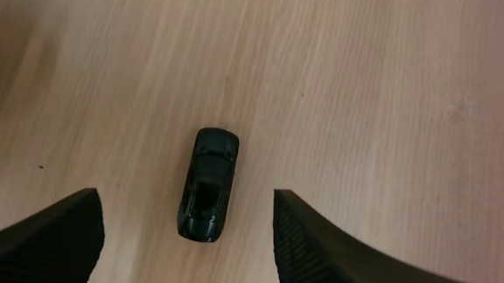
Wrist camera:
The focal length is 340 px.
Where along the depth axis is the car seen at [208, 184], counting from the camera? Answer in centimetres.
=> 19.7 cm.
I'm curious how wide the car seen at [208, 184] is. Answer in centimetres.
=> 2.7 cm.
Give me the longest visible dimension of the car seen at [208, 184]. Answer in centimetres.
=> 6.7 cm.
